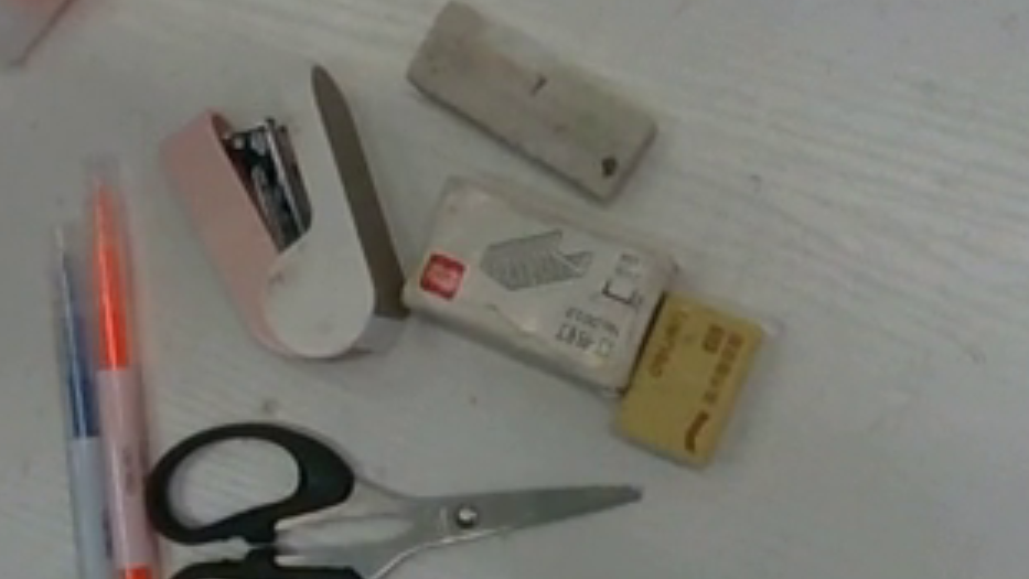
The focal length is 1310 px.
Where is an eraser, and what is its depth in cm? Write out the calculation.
Pixel: (488, 71)
Endpoints: (426, 34), (637, 165)
Size in pixels = √((637 - 426)² + (165 - 34)²) = 248 px
Real size ≈ 5.6 cm
Depth = focal length · real size / size in pixels = 1310 · 5.6 / 248 = 29.6 cm
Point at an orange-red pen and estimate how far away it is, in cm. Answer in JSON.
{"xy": [120, 382], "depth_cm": 31.5}
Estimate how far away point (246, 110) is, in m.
0.311
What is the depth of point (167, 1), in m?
0.314
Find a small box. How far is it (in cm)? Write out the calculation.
Pixel: (524, 276)
Endpoints: (432, 237), (648, 330)
Size in pixels = √((648 - 432)² + (330 - 237)²) = 235 px
Real size ≈ 5.1 cm
Depth = focal length · real size / size in pixels = 1310 · 5.1 / 235 = 28.4 cm
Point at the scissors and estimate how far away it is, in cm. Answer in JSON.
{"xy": [339, 524], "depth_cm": 30.7}
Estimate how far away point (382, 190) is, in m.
0.303
